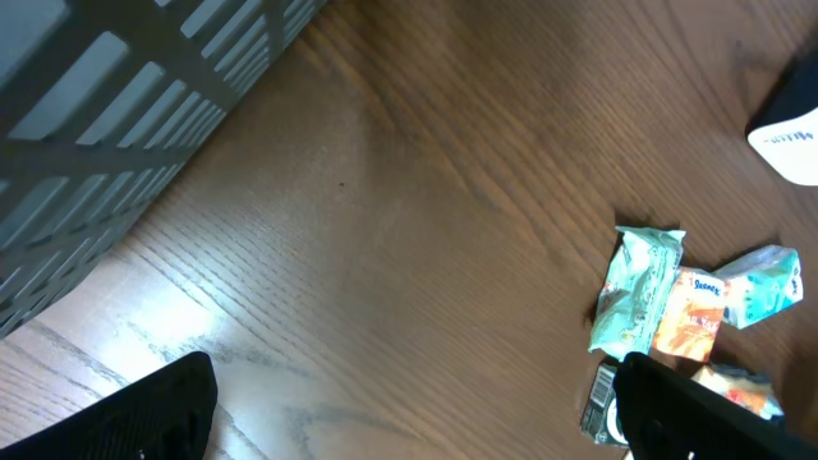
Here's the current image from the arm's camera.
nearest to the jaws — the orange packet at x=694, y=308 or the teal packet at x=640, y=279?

the teal packet

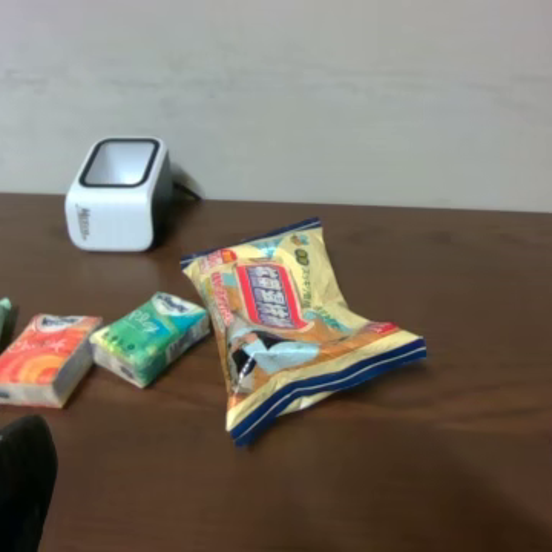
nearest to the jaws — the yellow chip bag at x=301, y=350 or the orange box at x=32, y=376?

the yellow chip bag

